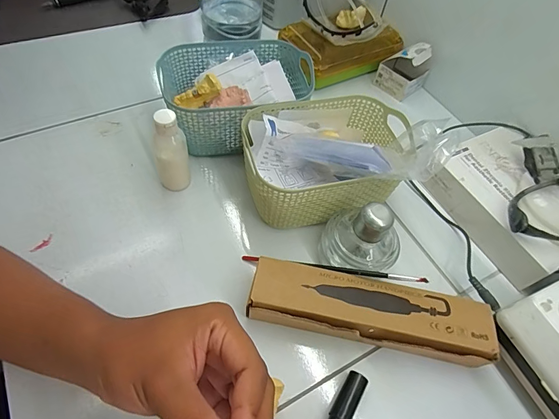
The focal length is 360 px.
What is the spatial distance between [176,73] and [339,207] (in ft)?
0.865

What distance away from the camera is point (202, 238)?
37.7 centimetres

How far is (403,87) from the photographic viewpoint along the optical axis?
51.8 centimetres

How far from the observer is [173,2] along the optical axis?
0.607 metres

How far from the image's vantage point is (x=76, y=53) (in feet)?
1.879

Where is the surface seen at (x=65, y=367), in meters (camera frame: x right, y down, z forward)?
(-0.139, 0.102, 0.231)

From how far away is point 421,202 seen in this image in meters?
0.427

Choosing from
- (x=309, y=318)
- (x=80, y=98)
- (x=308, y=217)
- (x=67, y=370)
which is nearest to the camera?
(x=67, y=370)

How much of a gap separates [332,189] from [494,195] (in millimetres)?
190

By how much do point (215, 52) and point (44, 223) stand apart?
0.277 metres

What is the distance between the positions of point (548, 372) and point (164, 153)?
385 millimetres

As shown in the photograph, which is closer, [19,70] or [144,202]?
[144,202]

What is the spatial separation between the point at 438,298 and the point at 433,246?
0.114 metres

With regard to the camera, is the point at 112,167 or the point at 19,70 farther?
the point at 19,70

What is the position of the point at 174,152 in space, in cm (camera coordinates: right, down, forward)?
(-10.7, -5.8, 36.1)

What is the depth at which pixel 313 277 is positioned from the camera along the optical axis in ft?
1.075

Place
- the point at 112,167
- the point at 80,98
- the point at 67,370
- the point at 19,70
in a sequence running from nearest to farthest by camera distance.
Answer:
the point at 67,370, the point at 112,167, the point at 19,70, the point at 80,98

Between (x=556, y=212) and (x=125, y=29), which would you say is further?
(x=125, y=29)

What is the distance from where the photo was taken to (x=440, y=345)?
1.002 ft

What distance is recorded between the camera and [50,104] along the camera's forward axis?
2.026 feet

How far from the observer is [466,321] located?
31.8 cm

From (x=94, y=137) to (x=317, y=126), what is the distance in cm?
27.5

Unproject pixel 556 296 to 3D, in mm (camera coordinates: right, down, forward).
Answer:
(232, 73, 309)
